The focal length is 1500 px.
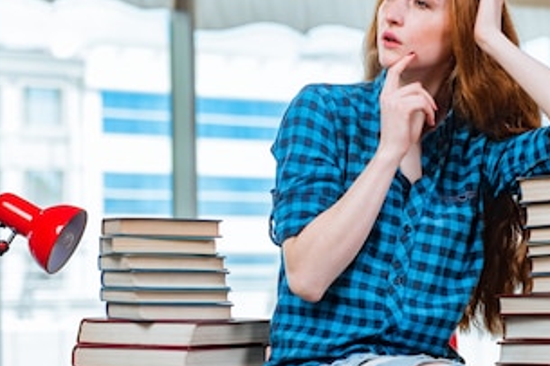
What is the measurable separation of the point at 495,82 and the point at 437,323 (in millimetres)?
405

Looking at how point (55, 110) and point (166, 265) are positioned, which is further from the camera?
point (55, 110)

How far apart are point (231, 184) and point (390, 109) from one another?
10.9 feet

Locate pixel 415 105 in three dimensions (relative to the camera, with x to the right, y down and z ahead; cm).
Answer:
(21, -11, 219)

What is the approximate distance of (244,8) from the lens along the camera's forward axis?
548 centimetres

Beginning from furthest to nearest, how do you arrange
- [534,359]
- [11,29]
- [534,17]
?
[534,17]
[11,29]
[534,359]

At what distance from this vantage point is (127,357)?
7.45 ft

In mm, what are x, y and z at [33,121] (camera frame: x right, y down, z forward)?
(-795, -202, 4932)

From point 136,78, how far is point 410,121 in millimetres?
3138

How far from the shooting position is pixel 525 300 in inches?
86.4

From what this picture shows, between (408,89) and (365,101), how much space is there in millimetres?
119

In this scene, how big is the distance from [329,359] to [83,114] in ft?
9.85

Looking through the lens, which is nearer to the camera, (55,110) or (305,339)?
(305,339)

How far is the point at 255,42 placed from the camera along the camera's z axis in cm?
555

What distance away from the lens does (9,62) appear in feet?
16.0

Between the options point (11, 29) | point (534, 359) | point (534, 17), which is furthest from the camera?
point (534, 17)

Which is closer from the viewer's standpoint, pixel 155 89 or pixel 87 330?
pixel 87 330

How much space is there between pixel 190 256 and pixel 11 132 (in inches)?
103

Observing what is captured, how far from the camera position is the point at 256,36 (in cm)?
555

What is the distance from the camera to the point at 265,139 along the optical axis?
5.61 meters

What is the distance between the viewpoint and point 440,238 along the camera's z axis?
7.40 ft

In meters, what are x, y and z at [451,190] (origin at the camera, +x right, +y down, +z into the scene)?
(0.27, 0.01, 2.32)

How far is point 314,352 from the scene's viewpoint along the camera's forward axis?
220cm
